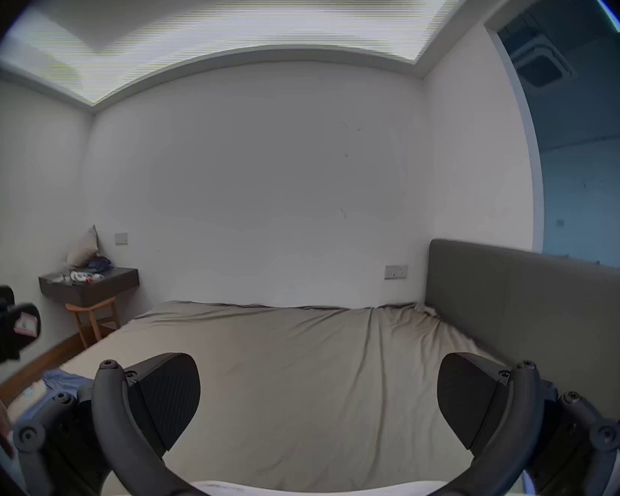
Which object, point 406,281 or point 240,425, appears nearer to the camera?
point 240,425

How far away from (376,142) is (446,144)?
19.38 inches

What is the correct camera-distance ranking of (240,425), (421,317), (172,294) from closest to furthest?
(240,425) → (421,317) → (172,294)

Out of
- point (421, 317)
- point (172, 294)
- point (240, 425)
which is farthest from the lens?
point (172, 294)

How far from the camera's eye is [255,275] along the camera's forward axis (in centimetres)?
139.9

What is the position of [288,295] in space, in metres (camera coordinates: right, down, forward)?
(-0.147, 0.323, 1.419)

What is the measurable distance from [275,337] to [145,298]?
49.40 inches

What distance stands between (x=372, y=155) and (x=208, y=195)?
1143 mm

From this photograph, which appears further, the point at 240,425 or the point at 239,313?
the point at 239,313

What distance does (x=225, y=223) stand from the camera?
135.7 centimetres

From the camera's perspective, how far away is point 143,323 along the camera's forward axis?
0.989 m

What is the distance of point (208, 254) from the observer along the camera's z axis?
1.378 meters

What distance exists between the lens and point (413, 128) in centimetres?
130.7

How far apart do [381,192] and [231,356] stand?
1294mm

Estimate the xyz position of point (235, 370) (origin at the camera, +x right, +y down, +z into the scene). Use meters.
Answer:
(-0.301, 0.480, 0.727)

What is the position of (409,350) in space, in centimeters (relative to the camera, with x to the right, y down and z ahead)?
(45.9, 47.3, 84.2)

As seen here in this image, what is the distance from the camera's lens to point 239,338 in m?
0.980

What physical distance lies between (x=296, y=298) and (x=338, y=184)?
809 millimetres

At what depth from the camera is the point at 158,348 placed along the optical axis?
2.557 feet

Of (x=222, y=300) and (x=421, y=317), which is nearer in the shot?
(x=421, y=317)

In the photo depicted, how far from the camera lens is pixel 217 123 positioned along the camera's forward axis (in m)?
1.279

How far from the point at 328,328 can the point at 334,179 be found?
915mm

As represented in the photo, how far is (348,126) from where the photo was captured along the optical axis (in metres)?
1.303
